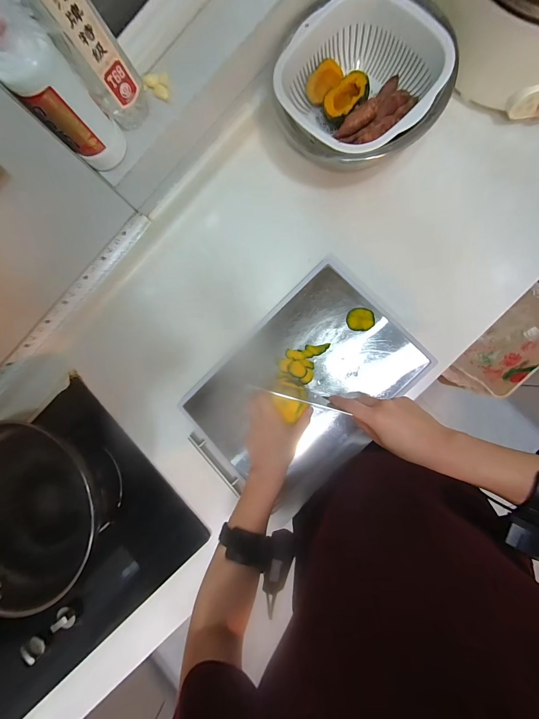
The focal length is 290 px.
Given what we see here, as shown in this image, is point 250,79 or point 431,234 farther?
point 431,234

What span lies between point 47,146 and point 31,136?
21 mm

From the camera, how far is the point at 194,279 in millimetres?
660

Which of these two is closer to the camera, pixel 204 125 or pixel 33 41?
pixel 33 41

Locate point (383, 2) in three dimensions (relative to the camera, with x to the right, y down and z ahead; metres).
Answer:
(0.181, -0.568, 0.463)

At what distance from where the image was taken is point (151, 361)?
625 mm

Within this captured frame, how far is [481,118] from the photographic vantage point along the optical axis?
1.774 feet

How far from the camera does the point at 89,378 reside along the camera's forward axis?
0.628 m

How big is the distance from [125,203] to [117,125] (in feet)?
0.361

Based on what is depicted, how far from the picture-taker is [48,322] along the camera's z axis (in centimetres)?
58.4

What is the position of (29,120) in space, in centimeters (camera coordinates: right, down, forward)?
(-28.4, -28.4, 34.5)

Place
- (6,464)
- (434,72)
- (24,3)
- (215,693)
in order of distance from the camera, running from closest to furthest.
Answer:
(215,693) → (24,3) → (434,72) → (6,464)

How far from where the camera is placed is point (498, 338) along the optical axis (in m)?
0.728

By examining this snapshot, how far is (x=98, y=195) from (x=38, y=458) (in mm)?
465

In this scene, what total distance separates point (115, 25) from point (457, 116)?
0.593m

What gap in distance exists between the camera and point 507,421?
1177 mm

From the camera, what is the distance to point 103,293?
23.33 inches

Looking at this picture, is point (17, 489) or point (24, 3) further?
point (17, 489)

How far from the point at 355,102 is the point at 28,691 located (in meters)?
1.641

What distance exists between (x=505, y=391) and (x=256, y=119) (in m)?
0.739

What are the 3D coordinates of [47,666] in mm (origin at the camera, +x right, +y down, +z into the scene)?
(-646, 891, 846)

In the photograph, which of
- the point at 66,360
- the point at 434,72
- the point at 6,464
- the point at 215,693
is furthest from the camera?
the point at 66,360

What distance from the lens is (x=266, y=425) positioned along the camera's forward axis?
0.428 m
